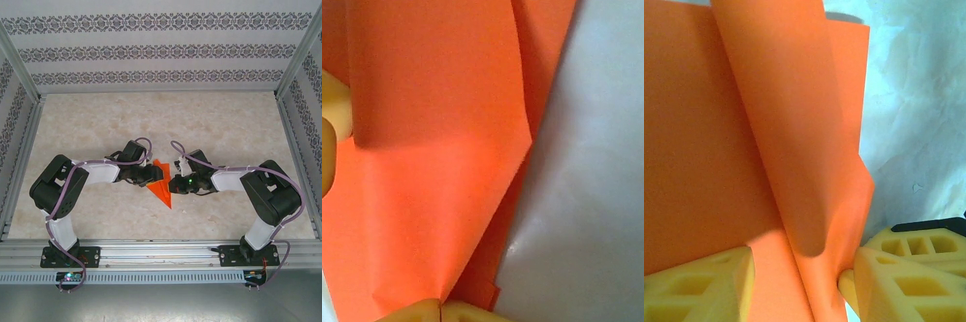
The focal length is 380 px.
Input: How far is the sheet at (x=427, y=211) from me, looking through this camera in inches?
Output: Estimated at 3.5 inches.
Input: Camera-to-point (x=349, y=212) range in inches?
Output: Looks like 4.3 inches.
Input: How far do you reckon point (x=349, y=212) is from the sheet at (x=427, y=211) in inches?
Output: The distance is about 1.3 inches.
Input: What depth would a depth sensor at the camera report for point (x=628, y=296) in inches?
Output: The camera is 2.7 inches from point (x=628, y=296).
Input: depth of point (x=544, y=146)
Use inches.
Output: Depth: 3.0 inches.
